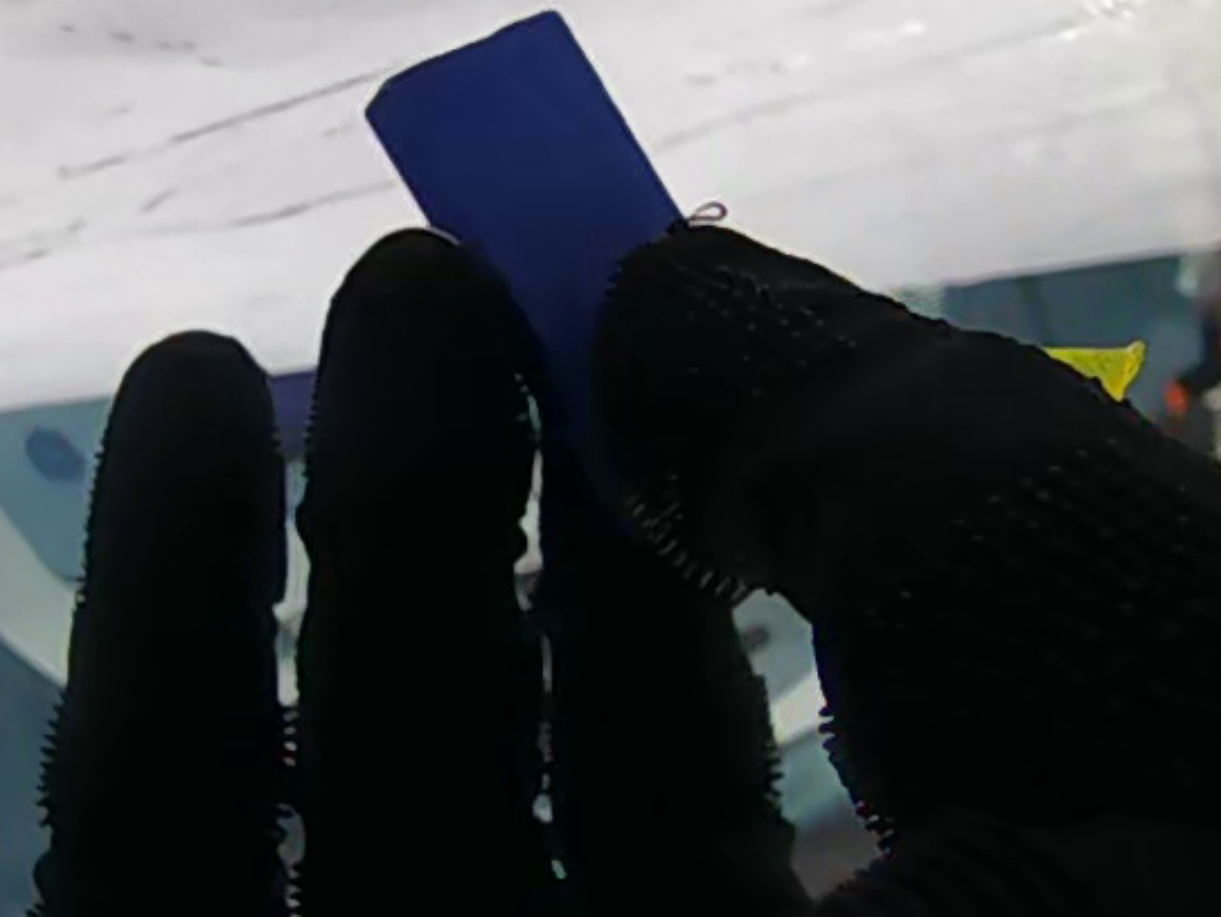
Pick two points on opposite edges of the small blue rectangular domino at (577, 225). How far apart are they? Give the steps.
Actual span ~ 1.6 cm
Endpoints: (498, 272), (659, 178)
Apparent span = sqrt((659 - 498)**2 + (272 - 178)**2) = 186 px
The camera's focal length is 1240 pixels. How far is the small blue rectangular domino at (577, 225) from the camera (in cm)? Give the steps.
Distance = focal length * actual span / apparent span = 1240 * 1.6 / 186 = 10.7 cm
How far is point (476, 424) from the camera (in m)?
0.10
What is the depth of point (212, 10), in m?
0.14
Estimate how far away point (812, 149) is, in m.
0.25
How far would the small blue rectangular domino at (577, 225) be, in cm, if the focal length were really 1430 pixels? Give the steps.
Distance = focal length * actual span / apparent span = 1430 * 1.6 / 186 = 12.3 cm
